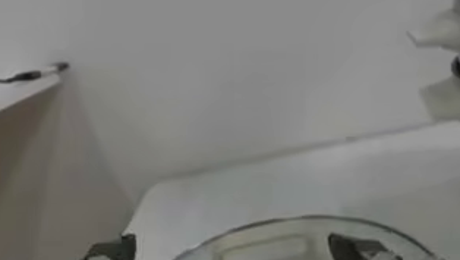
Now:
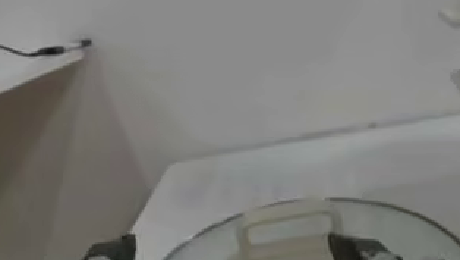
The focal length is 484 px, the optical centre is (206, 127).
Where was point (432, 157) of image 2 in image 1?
[409, 171]
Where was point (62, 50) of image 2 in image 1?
[38, 75]
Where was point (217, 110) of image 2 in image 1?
[197, 130]
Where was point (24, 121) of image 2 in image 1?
[3, 146]
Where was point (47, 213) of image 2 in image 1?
[29, 239]
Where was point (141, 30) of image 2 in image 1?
[118, 52]
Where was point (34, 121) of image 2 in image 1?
[13, 146]
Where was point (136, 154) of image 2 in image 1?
[118, 176]
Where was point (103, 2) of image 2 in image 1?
[78, 25]
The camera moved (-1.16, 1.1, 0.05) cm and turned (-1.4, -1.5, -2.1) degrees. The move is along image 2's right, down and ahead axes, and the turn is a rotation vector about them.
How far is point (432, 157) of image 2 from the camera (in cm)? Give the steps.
In image 1: (409, 171)
Lens distortion: small
Without the rotation = (409, 171) rotated by (1.4, 1.5, 2.1) degrees = (422, 167)
Parallax in x = 422 - 432 = -10 px
Pixels from centre = 422 - 206 = 216 px
Depth = (focal length × move right - pixels from centre × move ahead) / parallax = (484 × (-1.16) - 216 × 0.05) / (-10) = (-561.44 - 10.8) / (-10) = -572.24 / (-10) = 57.2 cm
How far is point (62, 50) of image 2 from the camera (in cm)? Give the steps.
In image 1: (38, 75)
Lens distortion: small
Without the rotation = (38, 75) rotated by (1.4, 1.5, 2.1) degrees = (54, 58)
Parallax in x = 54 - 62 = -8 px, too small to triangulate
Depth by eye ≈ 71.7 cm
